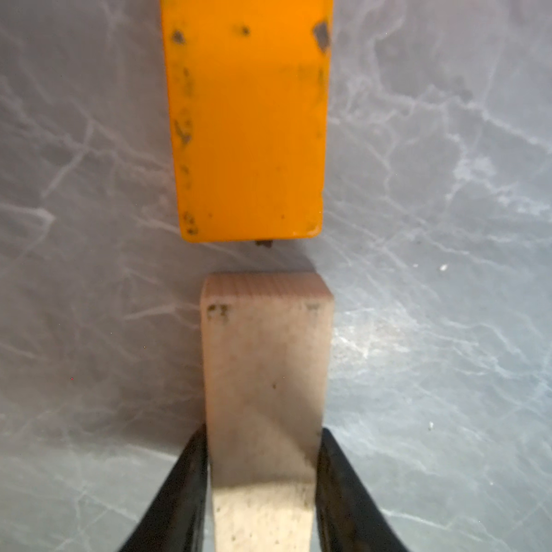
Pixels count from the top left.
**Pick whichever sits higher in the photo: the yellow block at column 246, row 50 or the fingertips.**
the yellow block at column 246, row 50

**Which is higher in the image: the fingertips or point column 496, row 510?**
the fingertips

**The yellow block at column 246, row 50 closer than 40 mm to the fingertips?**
no

